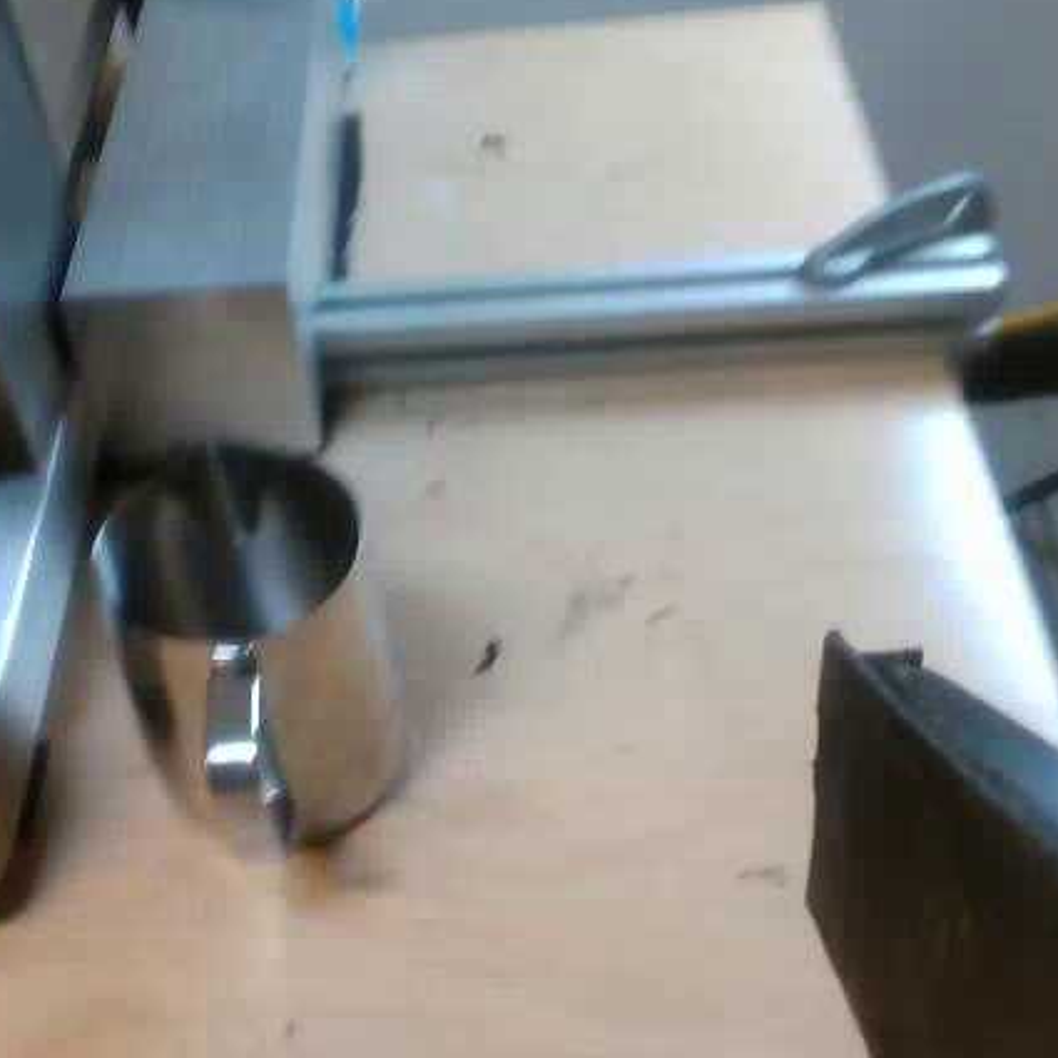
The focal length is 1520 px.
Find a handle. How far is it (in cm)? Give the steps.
Location: (245, 782)
Opposite edges: (215, 649), (256, 823)
Size in the image = sqrt((256 - 215)^2 + (823 - 649)^2) = 179 px
Actual size ≈ 4.3 cm
Depth = focal length * actual size / size in the image = 1520 * 4.3 / 179 = 36.5 cm
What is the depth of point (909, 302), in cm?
53.3
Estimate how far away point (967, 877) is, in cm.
9.0
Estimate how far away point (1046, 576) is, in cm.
139.1
